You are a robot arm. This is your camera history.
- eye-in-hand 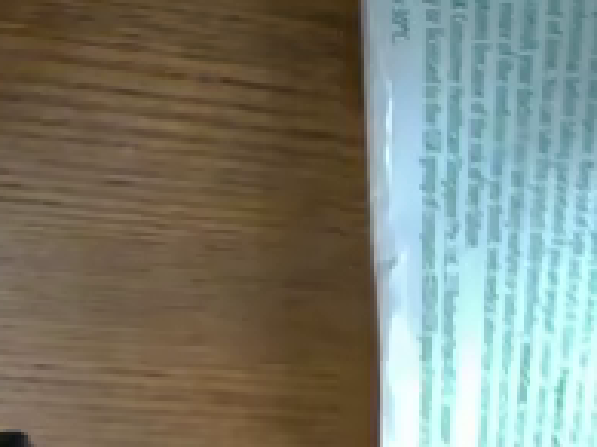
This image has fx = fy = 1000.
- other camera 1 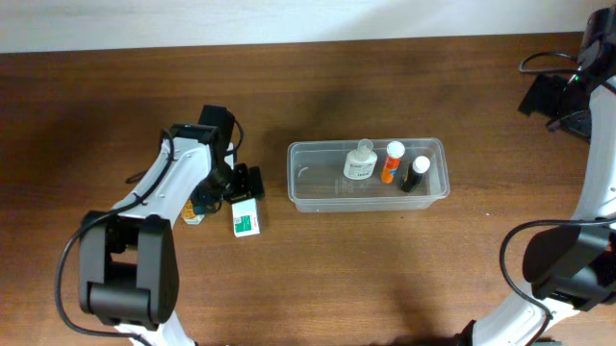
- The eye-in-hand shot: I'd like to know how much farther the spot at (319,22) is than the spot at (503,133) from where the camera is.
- 2.3cm.
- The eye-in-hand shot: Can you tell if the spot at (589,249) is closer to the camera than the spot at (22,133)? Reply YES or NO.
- YES.
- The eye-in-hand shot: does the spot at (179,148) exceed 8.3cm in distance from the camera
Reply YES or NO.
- YES.
